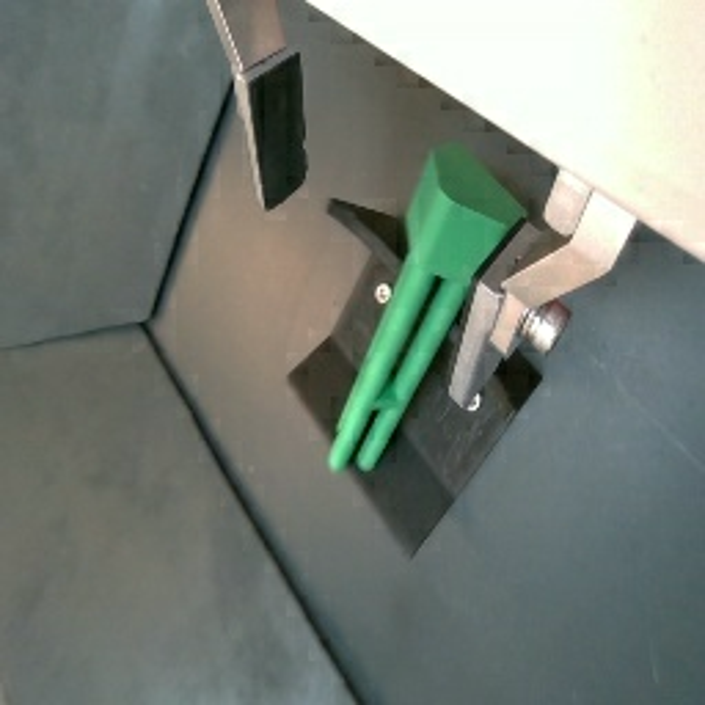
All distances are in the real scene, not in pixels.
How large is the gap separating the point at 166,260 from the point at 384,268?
23.1cm

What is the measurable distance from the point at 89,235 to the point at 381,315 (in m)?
0.282

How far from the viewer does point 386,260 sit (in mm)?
225

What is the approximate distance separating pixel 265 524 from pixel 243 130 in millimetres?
249

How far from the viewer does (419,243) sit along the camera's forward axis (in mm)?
169

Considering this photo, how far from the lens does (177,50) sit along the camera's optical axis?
0.332 meters

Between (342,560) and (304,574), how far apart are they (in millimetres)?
42

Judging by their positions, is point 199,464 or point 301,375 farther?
point 199,464

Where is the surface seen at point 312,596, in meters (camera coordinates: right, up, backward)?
(-0.026, -0.149, -0.348)

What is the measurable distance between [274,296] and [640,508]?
26.2cm

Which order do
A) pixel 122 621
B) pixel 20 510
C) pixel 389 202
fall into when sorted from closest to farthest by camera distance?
pixel 389 202 < pixel 122 621 < pixel 20 510

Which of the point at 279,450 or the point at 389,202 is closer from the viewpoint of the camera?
the point at 389,202

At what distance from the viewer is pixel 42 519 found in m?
0.370

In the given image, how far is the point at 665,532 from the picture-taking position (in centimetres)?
21.7

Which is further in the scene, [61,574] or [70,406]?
[70,406]

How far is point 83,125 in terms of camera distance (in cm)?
35.0

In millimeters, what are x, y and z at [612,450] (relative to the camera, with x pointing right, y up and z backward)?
(143, -39, -227)

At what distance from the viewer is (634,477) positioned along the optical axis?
0.223 meters

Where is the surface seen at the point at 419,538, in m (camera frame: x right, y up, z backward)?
(0.046, -0.084, -0.259)

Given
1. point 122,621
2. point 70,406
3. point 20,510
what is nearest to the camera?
point 122,621

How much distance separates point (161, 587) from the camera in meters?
0.349

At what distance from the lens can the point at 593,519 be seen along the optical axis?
9.23 inches

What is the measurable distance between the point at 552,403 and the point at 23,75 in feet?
1.386
